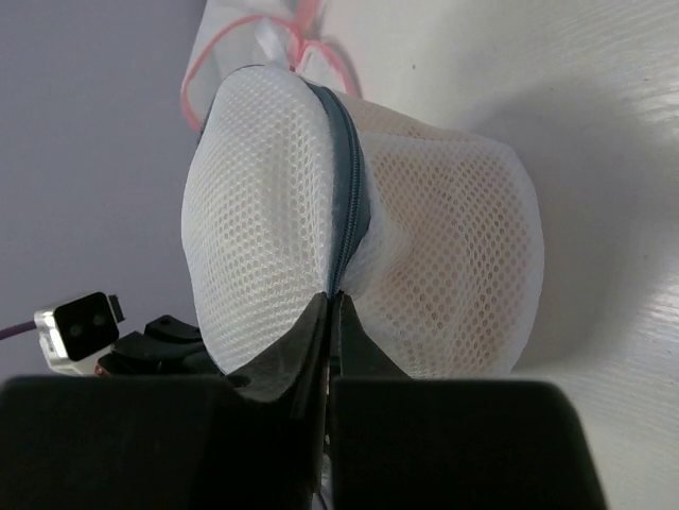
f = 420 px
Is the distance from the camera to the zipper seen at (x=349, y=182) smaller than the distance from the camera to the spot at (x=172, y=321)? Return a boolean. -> true
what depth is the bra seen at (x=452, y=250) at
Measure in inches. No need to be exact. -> ~6 inches
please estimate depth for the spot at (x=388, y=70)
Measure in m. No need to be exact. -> ~0.31 metres
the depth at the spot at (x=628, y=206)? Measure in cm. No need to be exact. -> ~18 centimetres
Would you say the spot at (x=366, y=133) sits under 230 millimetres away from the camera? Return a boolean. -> true
